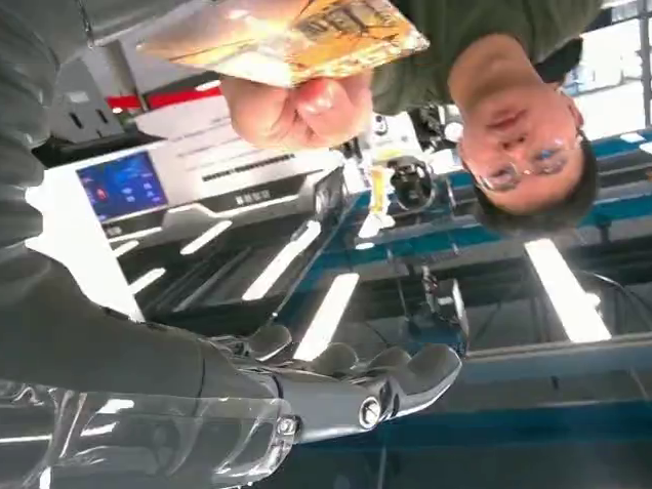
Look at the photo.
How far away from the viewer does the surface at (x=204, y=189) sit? 889 centimetres
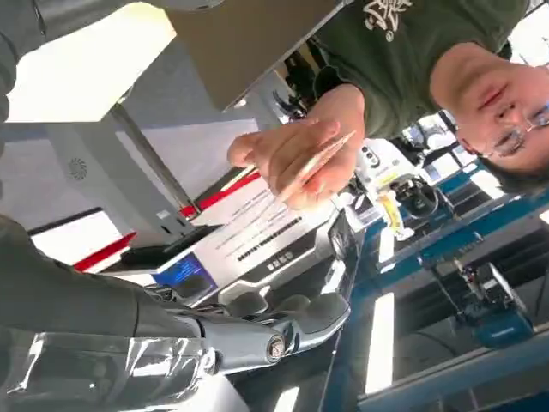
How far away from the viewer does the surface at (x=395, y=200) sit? 210 centimetres
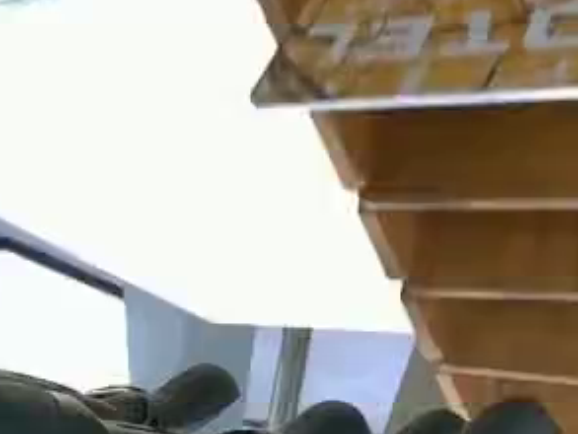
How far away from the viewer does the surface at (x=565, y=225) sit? 16 centimetres
